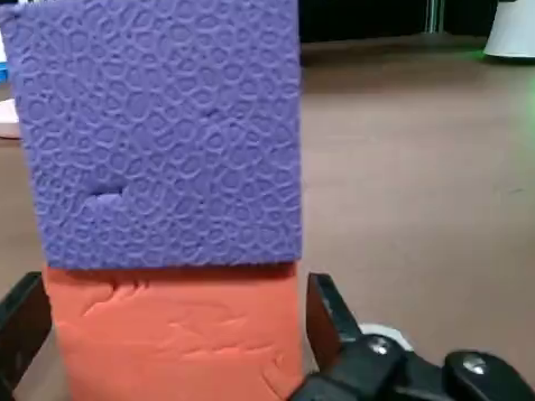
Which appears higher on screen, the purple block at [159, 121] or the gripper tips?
the purple block at [159, 121]
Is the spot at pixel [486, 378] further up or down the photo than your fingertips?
down
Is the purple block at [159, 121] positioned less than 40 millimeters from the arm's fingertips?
nope
